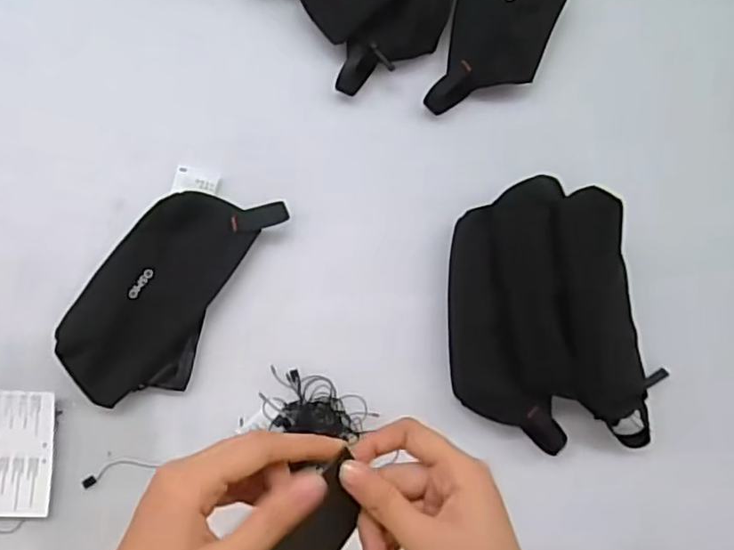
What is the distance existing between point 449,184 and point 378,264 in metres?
0.10

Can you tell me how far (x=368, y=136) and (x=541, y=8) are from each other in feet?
0.65

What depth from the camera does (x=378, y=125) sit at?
560 mm

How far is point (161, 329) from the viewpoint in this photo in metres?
0.51

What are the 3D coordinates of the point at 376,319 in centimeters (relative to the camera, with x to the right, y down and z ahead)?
(0.9, 3.9, 54.7)

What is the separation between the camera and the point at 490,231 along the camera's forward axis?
1.719 feet

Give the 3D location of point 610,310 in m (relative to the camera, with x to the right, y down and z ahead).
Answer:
(0.196, 0.028, 0.503)

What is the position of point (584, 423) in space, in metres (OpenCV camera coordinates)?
(0.193, 0.131, 0.558)

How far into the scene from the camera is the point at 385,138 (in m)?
0.56

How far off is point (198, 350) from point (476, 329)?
0.24 meters

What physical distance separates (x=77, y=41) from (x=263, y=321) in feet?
1.01

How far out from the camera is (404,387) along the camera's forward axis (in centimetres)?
54.3

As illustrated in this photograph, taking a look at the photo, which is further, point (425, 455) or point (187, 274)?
point (187, 274)

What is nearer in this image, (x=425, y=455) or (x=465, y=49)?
(x=425, y=455)

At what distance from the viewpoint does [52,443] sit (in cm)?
51.3

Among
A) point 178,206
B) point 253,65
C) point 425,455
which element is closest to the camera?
point 425,455

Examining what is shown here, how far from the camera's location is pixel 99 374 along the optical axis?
49.6 centimetres

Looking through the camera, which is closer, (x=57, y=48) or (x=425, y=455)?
(x=425, y=455)

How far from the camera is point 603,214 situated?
0.49 metres

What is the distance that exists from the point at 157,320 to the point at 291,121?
0.21m

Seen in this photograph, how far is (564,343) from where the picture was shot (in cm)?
50.2

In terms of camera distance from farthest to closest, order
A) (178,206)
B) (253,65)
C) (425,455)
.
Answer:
1. (253,65)
2. (178,206)
3. (425,455)

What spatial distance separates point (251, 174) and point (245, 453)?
0.31 m
